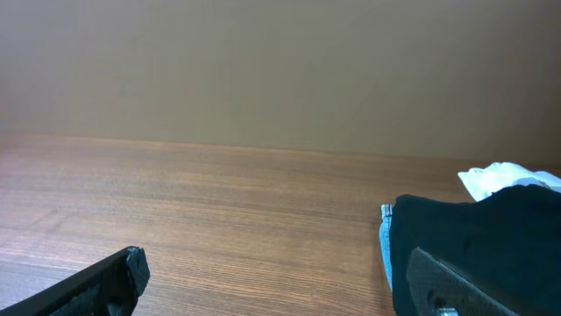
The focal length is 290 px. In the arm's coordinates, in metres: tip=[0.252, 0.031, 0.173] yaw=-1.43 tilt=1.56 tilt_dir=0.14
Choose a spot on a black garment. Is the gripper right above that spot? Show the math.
Black garment: pixel (491, 229)
Going straight down, the gripper lands: below the image
Gap right in the image ~ 0.279 m
Gap up in the image ~ 0.223 m
Image right, in the arm's axes = (cos(yaw), sin(yaw)) = (cos(-1.43), sin(-1.43)) = (0.140, -0.990)
Image up, in the arm's axes = (-sin(yaw), cos(yaw)) = (0.990, 0.140)
Move = gap right * image right + gap up * image up = 0.279 * (0.140, -0.990) + 0.223 * (0.990, 0.140) = (0.260, -0.245) m
Target = tip + move = (0.252, 0.031) + (0.260, -0.245) = (0.512, -0.214) m
Length of the move = sqrt(0.260**2 + (-0.245)**2) = 0.357 m
Lined up (within 0.02 m)? 0.357 >= 0.02, so no
